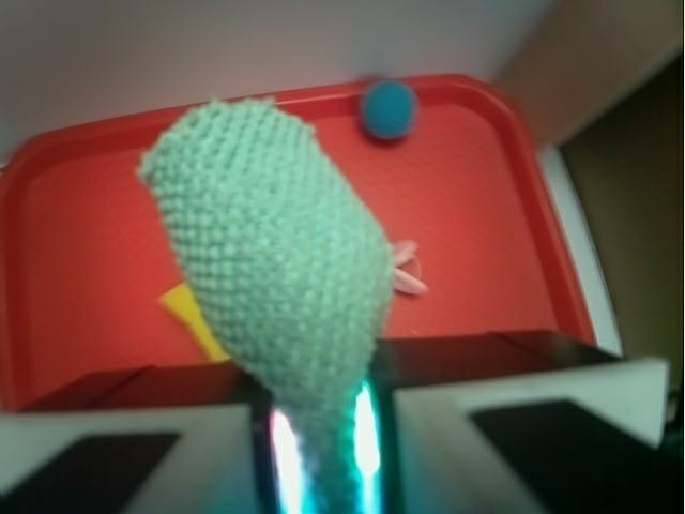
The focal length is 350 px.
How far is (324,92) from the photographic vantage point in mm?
267

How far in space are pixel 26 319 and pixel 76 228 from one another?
72mm

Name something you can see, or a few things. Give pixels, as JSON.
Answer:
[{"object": "blue cloth", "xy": [268, 278]}]

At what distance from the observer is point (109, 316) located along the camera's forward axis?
0.238 meters

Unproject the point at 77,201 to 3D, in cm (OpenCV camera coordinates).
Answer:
(-17.9, -4.4, 24.6)

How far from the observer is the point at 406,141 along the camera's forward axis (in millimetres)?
276

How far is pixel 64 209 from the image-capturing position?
245 millimetres

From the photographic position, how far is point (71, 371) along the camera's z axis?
23.0 centimetres

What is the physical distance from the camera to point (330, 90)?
26.8 centimetres

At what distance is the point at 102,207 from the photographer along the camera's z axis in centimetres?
24.6

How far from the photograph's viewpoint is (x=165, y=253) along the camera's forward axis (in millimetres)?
246

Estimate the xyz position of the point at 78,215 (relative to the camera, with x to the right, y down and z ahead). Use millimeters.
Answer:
(-178, -33, 245)

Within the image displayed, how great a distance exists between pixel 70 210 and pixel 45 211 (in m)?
0.019
